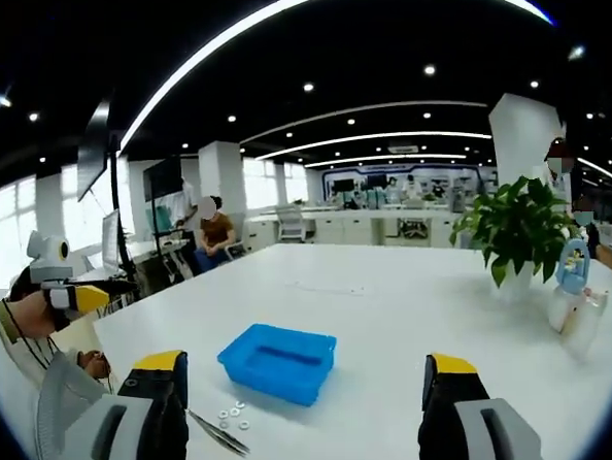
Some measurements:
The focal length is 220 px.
1. Can you tell how far the spot at pixel [383, 183] is from the camera?
5.01 m
2. How far into the scene is the container located at [279, 360], counting from the camera?
0.33 m
3. how far away is the spot at pixel [260, 227] from the camera in this shot
3.44 m
4. is the spot at pixel [210, 262] closer than 4 m to the camera
(yes/no)
yes
5. Between the spot at pixel [448, 380] and the spot at pixel [330, 221], which is nearer the lens?
the spot at pixel [448, 380]
6. If I'm looking through this camera, how far away is the spot at pixel [144, 337]?
0.39 m
7. What is the distance between the camera and the spot at pixel [296, 252]?
1.10 m
